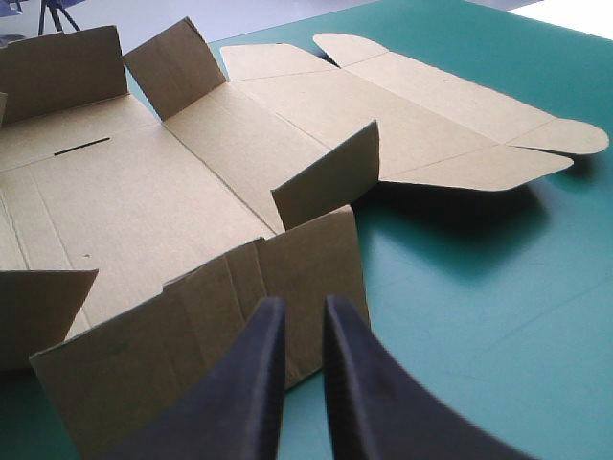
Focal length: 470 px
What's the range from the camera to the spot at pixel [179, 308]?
roughly 23.5 cm

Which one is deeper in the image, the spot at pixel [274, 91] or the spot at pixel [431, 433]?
the spot at pixel [274, 91]

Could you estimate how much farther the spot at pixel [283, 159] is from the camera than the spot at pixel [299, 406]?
roughly 21.5 cm

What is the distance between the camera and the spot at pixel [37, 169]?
roughly 49.0 cm

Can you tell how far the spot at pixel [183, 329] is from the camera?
roughly 23.9 cm

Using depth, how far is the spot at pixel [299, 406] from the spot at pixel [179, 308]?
roughly 10.1 cm

